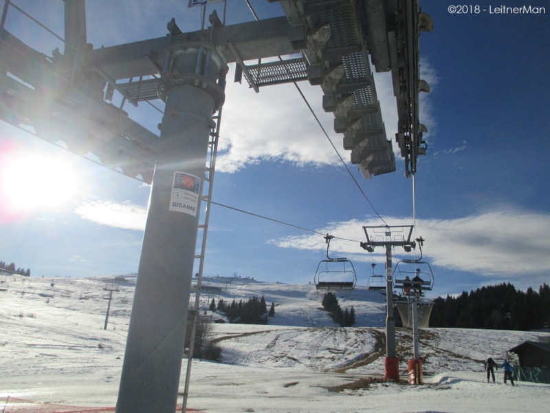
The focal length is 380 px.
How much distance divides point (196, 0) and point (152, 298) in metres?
4.27

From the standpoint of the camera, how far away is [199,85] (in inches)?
189

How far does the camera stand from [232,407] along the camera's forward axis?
488 inches

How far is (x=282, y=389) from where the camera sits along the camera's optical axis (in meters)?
19.2

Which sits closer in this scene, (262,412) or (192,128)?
(192,128)

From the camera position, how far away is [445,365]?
131 feet

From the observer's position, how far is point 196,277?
15.6 feet

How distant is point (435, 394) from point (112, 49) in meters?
18.2

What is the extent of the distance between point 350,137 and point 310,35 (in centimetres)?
244

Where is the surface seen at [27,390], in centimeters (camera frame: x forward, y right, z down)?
(1423, -936, 695)

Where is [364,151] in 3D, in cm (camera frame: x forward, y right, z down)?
(705, 166, -102)

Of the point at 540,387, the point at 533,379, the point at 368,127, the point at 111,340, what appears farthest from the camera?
the point at 111,340

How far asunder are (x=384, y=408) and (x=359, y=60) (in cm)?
1160

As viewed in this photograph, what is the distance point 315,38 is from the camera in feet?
13.7

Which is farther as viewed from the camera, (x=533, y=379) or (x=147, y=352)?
(x=533, y=379)

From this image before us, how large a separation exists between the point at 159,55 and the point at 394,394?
16504 mm

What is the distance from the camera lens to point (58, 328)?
43.5 m

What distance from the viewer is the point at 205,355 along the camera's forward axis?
4262 centimetres

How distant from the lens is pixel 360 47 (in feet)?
14.5

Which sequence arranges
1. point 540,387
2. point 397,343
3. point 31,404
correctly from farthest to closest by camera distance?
1. point 397,343
2. point 540,387
3. point 31,404

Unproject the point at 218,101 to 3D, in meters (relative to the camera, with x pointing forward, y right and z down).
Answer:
(5.15, -0.78, -1.43)

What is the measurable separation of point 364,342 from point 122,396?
54150 mm

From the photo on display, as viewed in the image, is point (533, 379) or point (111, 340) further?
point (111, 340)
